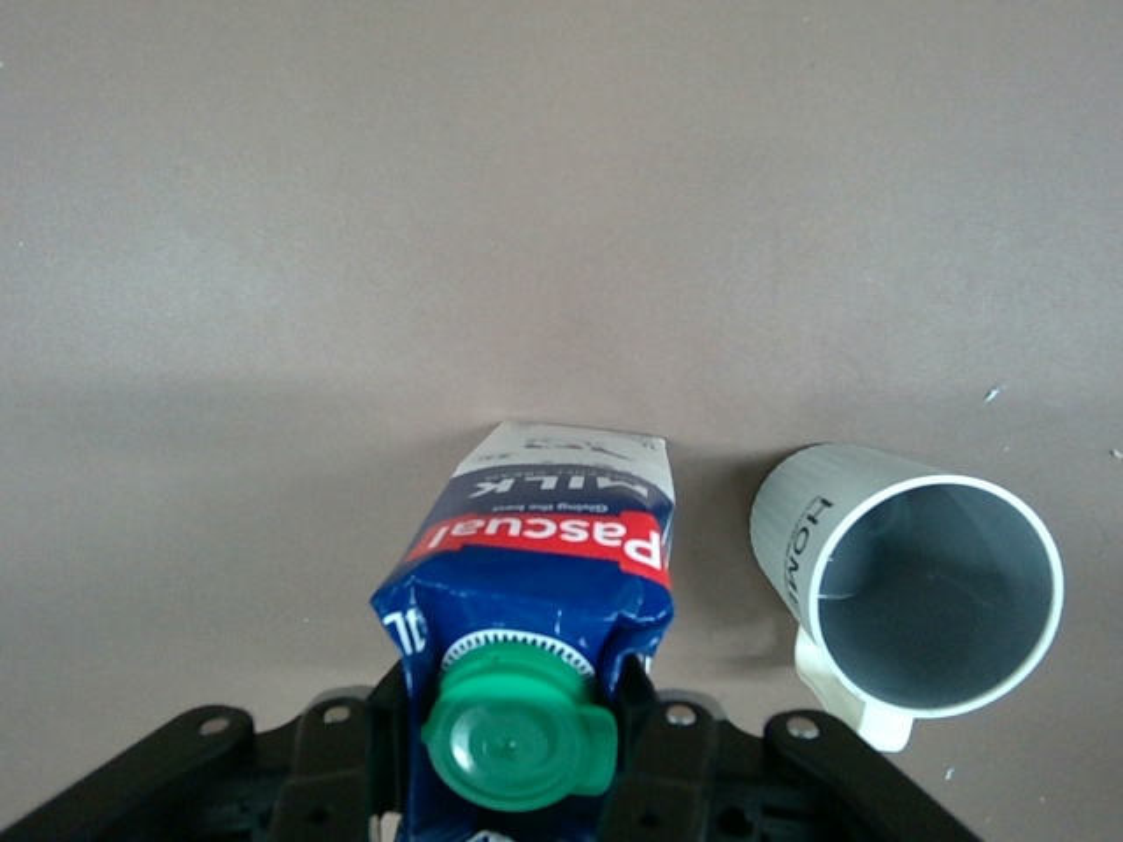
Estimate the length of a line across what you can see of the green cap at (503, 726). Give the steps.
Physical size ≈ 3.6 cm
Opposite edges: (423, 726), (615, 726)
Apparent size = 615 - 423 = 192 px
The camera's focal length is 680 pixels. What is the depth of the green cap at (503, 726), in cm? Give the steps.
Depth = focal length · physical size / apparent size = 680 · 3.6 / 192 = 12.8 cm
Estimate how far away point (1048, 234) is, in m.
0.295
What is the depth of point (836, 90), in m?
0.291
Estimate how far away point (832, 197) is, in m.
0.296
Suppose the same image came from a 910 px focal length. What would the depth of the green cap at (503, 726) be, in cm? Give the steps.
Depth = focal length · physical size / apparent size = 910 · 3.6 / 192 = 17.1 cm
